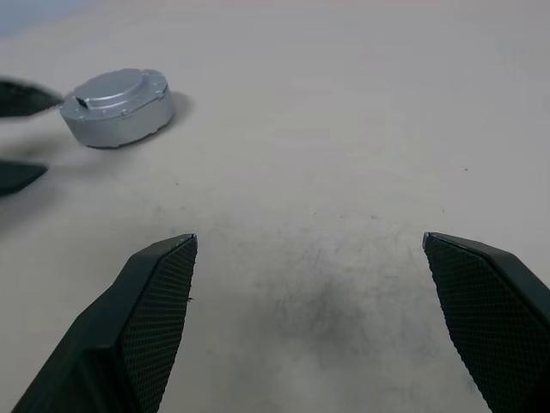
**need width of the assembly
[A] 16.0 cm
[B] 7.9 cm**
[B]

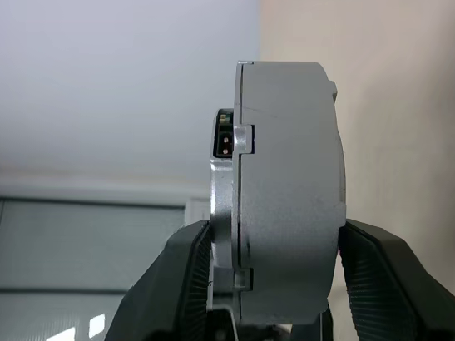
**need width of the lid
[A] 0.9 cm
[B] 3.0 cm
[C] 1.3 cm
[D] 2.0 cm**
[B]

